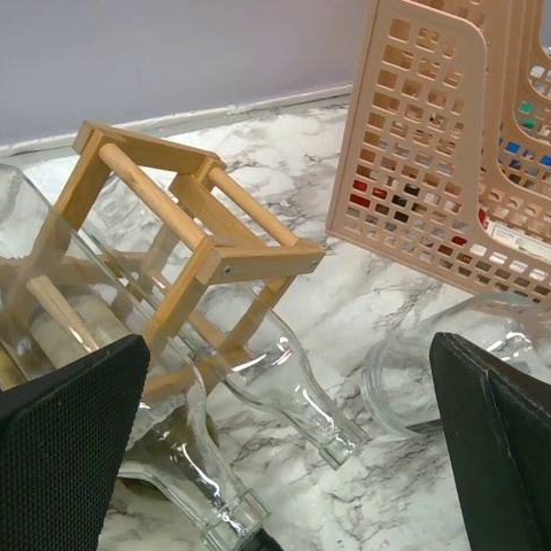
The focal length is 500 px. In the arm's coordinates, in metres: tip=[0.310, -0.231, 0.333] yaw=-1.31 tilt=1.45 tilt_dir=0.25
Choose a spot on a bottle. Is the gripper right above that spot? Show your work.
Bottle: at (52, 304)
Going straight down, the gripper lands at: (262, 509)
Offset right in the image ≈ -0.119 m
Offset up in the image ≈ 0.068 m
Image right, in the arm's axes = (cos(yaw), sin(yaw)) = (cos(-1.31), sin(-1.31)) = (0.258, -0.966)
Image up, in the arm's axes = (-sin(yaw), cos(yaw)) = (0.966, 0.258)
Move = offset right * image right + offset up * image up = -0.119 * (0.258, -0.966) + 0.068 * (0.966, 0.258) = (0.035, 0.132) m
Target = tip + move = (0.310, -0.231) + (0.035, 0.132) = (0.345, -0.099) m
Length of the move = sqrt(0.035^2 + 0.132^2) = 0.137 m
Lined up (within 0.02 m)? 0.137 >= 0.02, so no
